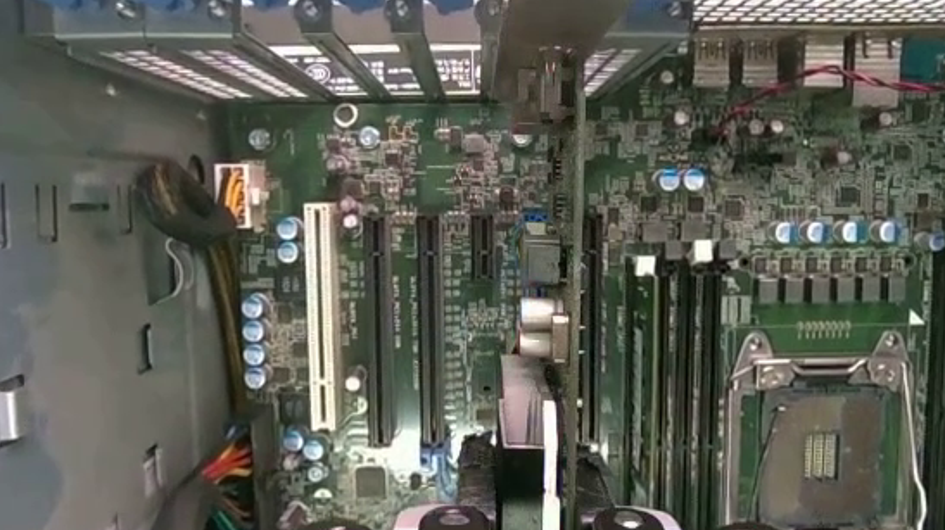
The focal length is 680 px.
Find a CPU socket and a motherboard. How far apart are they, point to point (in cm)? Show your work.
CPU socket: at (826, 456), depth ≈ 27.5 cm
Motherboard: at (446, 180), depth ≈ 26.3 cm
Difference in the image plane ≈ 18.9 cm
Depth difference = 27.5 − 26.3 = 1.2 cm
Straight-line distance = √(difference in the image plane² + depth difference²) = √(18.9² + 1.2²) = 18.9 cm
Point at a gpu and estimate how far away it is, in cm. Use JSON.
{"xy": [529, 439], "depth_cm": 13.1}
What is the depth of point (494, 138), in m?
0.26
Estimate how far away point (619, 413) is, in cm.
27.1
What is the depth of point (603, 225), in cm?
26.5
